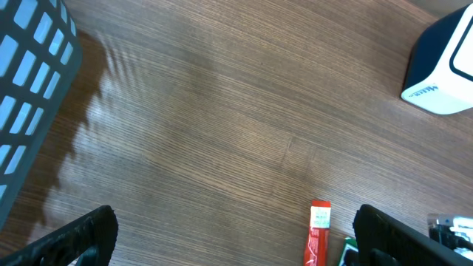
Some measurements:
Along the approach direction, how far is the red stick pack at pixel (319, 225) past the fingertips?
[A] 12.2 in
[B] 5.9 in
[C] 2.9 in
B
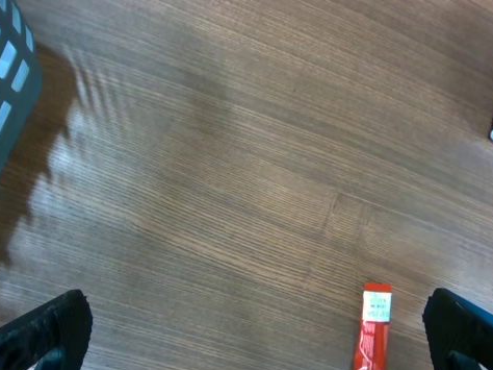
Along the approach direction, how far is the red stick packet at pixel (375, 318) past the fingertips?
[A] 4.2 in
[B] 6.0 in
B
